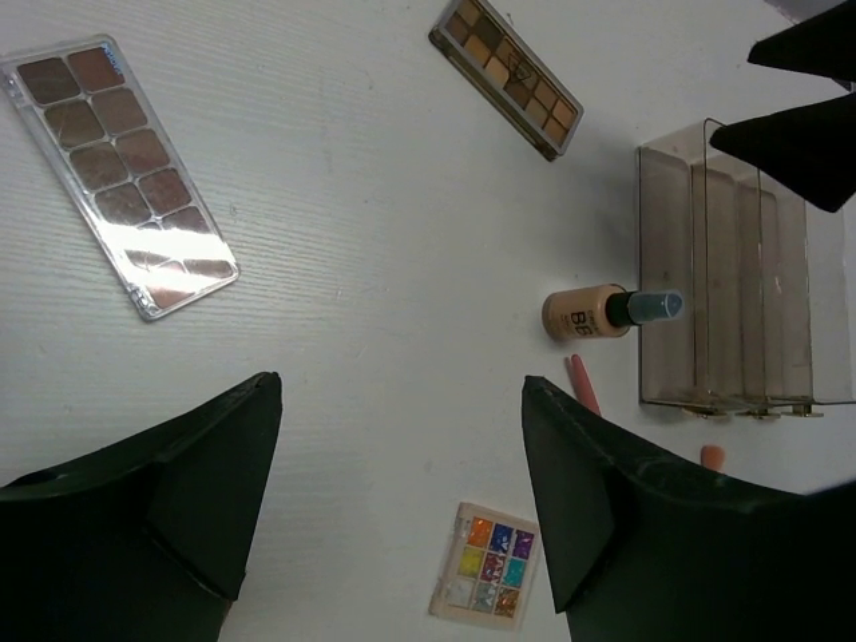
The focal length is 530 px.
Query: Figure out whether the brown-gold palette seen at (x=471, y=34) lies left or right of the hand.
Result: right
Query: Along the approach direction, how far must the gripper still advance to reach the brown-gold palette seen at (x=471, y=34)? In cm, please. Digits only.
Result: 30.6
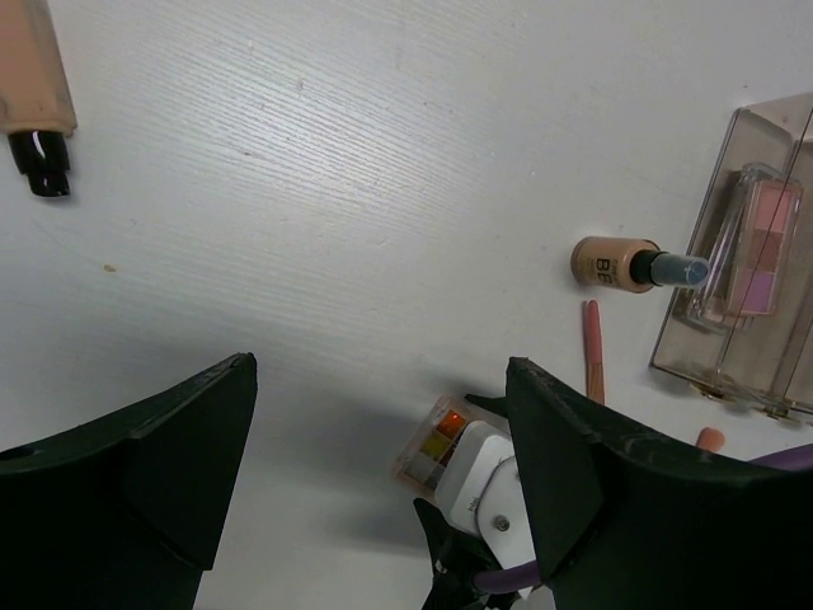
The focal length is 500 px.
Query: Figure out whether the dark cap seen at (x=41, y=151) lies left or right of the hand.
Result: left
Query: Along the approach direction, how far must the gripper still advance to reach the dark cap seen at (x=41, y=151)? In cm, please. Digits only.
Result: 12.9
